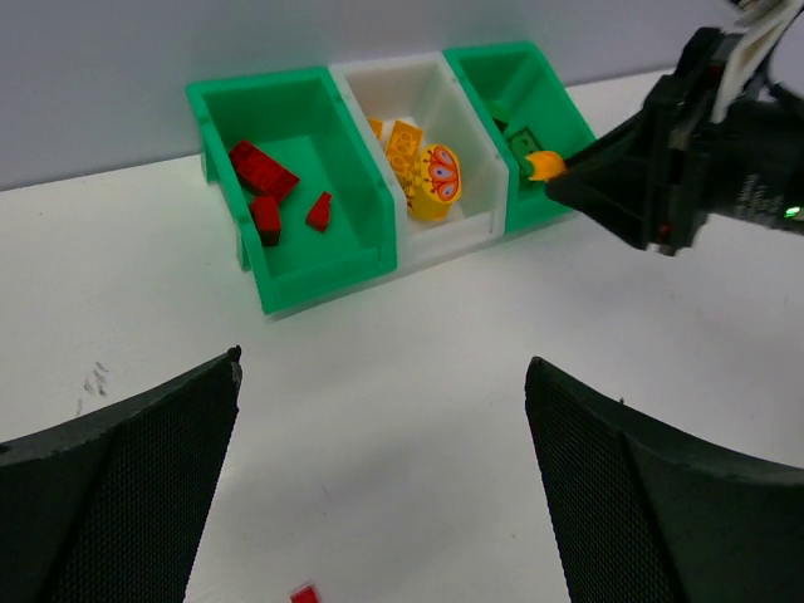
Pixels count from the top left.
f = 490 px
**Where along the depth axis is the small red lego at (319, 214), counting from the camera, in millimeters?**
Roughly 442 millimeters

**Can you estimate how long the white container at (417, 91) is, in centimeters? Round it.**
Roughly 19 centimeters

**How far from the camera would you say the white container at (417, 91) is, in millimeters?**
Roughly 495 millimeters

